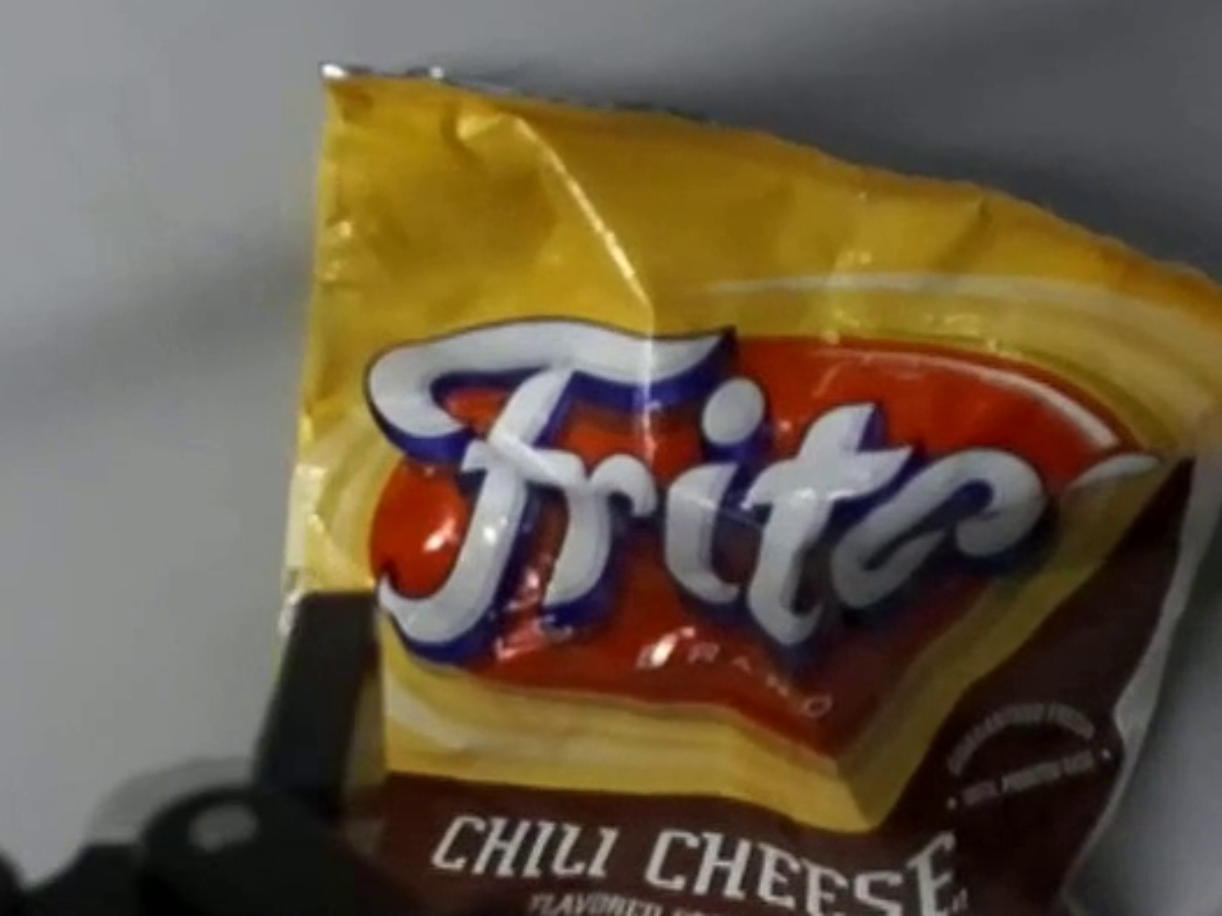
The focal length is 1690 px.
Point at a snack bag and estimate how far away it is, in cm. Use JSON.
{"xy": [775, 427], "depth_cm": 18.6}
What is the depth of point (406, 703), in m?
0.215
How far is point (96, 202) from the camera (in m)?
0.202
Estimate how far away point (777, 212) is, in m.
0.185
